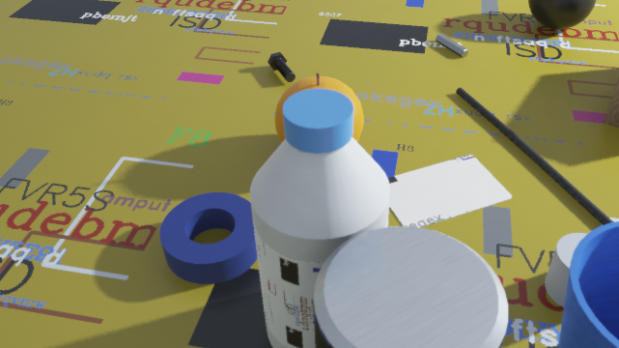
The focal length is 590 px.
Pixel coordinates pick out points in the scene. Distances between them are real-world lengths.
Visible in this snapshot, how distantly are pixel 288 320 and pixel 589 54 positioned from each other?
0.440 metres

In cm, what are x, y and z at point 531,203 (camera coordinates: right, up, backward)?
(15.8, -2.1, -41.5)

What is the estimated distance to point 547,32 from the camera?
60.9 centimetres

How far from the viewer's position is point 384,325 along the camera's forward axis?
0.213 metres

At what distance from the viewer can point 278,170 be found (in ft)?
0.852

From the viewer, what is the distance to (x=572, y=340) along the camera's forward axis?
25.5 centimetres

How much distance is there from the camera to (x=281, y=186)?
0.844 ft

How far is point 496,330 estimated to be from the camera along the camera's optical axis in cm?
21.1

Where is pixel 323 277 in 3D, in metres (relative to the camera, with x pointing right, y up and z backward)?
(0.005, -0.041, -0.232)

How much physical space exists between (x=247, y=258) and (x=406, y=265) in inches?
6.27

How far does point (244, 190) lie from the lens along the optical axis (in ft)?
1.425

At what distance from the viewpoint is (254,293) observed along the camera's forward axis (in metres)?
0.363

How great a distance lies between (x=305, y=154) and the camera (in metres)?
0.250

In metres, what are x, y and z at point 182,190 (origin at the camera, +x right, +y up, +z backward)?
(-0.093, -0.012, -0.436)
